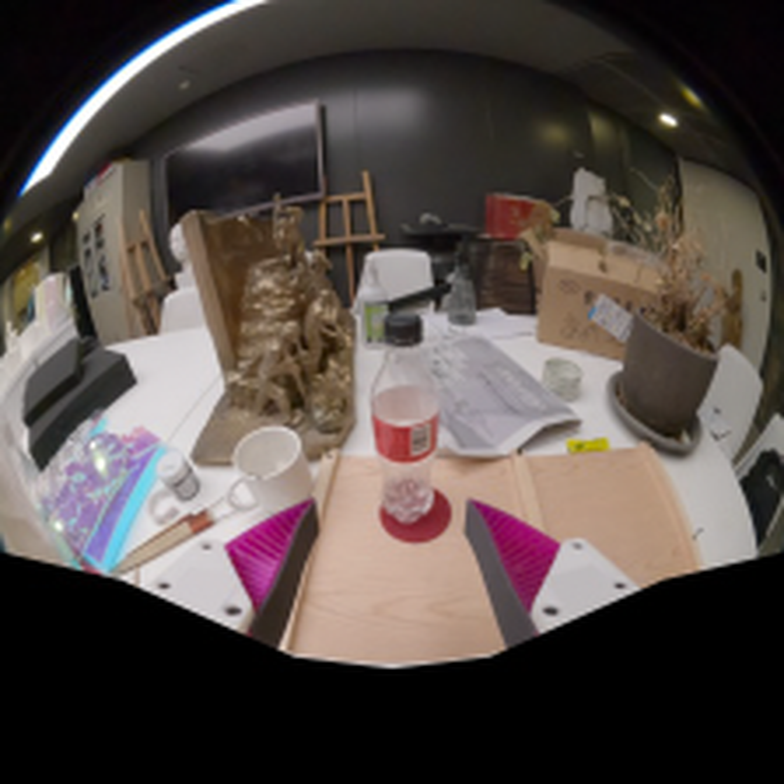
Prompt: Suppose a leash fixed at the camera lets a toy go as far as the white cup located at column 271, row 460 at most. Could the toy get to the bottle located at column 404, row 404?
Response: Yes

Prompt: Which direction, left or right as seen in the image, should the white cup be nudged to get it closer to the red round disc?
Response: Right

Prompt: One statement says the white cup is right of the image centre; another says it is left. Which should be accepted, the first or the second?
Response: The second

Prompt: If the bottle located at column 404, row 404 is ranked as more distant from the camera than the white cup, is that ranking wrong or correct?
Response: Wrong

